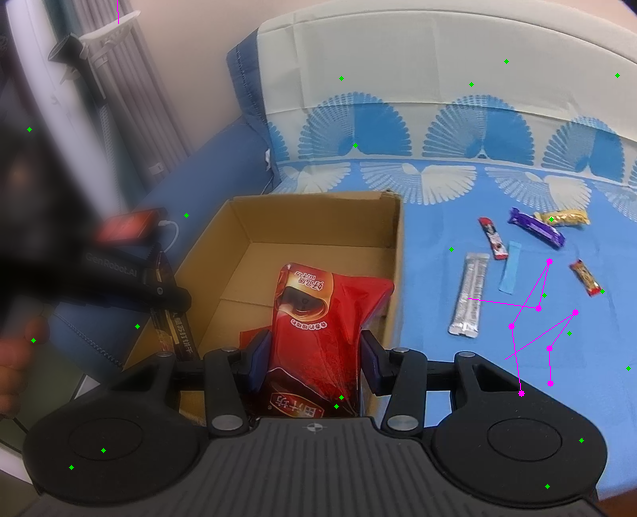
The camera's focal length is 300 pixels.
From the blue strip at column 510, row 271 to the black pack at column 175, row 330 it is forty-five centimetres.
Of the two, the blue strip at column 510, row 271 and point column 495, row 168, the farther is point column 495, row 168.
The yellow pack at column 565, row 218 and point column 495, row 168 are twenty-one centimetres apart.
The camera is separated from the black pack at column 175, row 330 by twenty centimetres.
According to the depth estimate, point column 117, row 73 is sixty-two centimetres from the camera.
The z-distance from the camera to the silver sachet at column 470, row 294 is thirty-nine centimetres.
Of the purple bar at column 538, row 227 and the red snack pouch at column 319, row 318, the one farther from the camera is the purple bar.
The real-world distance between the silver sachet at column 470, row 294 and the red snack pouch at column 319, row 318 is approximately thirty-three centimetres.
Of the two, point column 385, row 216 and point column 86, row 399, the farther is point column 385, row 216.
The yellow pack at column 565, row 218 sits forty centimetres from the camera.
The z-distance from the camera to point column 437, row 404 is thirty centimetres.
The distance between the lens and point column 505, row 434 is five centimetres.
